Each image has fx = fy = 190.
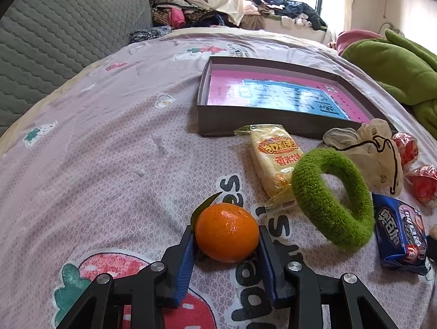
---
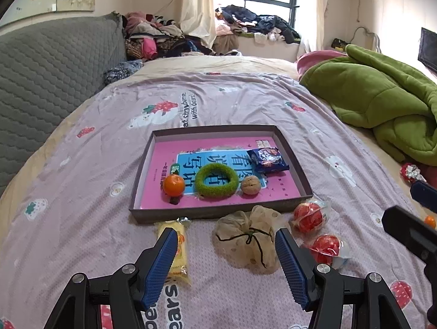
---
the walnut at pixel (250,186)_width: 4 centimetres
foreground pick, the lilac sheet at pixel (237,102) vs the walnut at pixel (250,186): the walnut
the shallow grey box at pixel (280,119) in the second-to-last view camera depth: 19 centimetres
